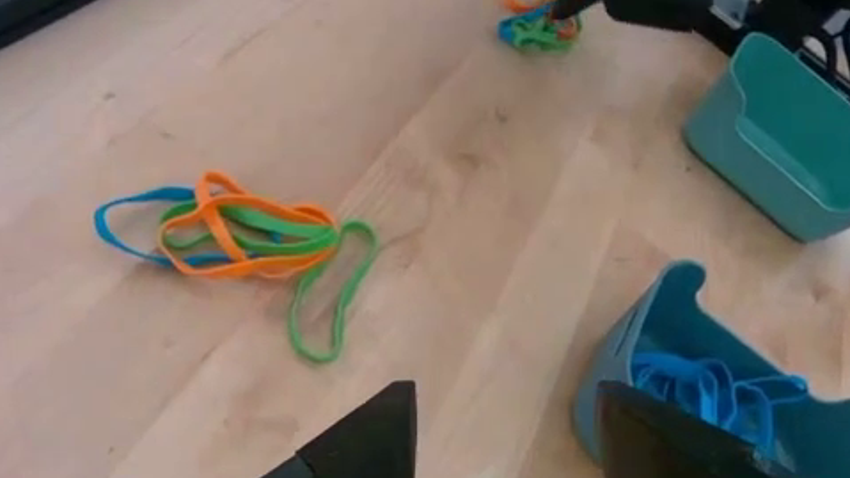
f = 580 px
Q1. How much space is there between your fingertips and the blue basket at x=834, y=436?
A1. 0.276 metres

